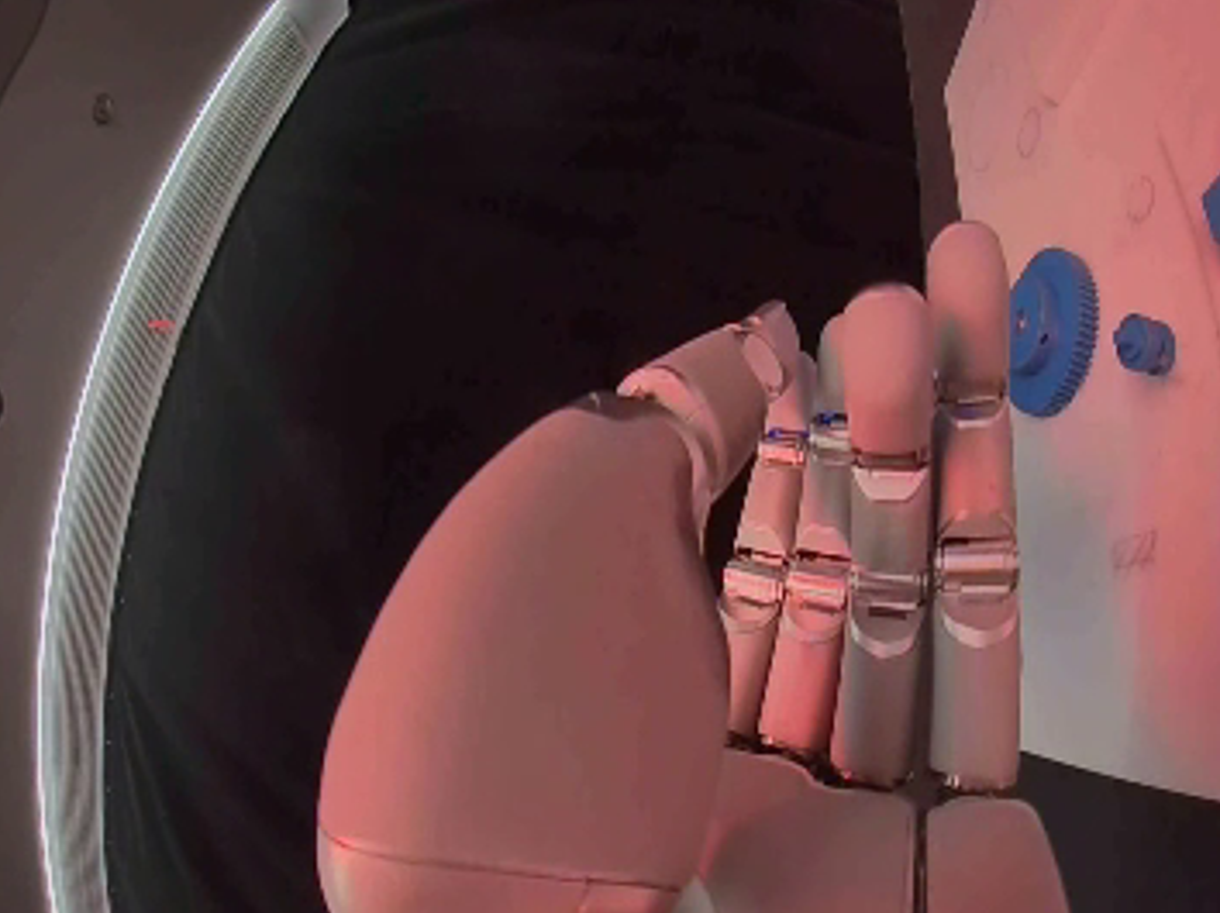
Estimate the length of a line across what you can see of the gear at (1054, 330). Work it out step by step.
Real size ~ 5.6 cm
Edges: (1054, 249), (1054, 415)
Apparent size = 415 - 249 = 166 px
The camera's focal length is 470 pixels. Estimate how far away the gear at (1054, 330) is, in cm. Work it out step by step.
Distance from the camera = focal length * real size / apparent size = 470 * 5.6 / 166 = 15.9 cm
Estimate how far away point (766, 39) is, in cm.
73.4
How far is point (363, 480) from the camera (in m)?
0.638
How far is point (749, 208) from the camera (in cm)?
66.2
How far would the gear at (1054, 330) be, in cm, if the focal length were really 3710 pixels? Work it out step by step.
Distance from the camera = focal length * real size / apparent size = 3710 * 5.6 / 166 = 125.2 cm
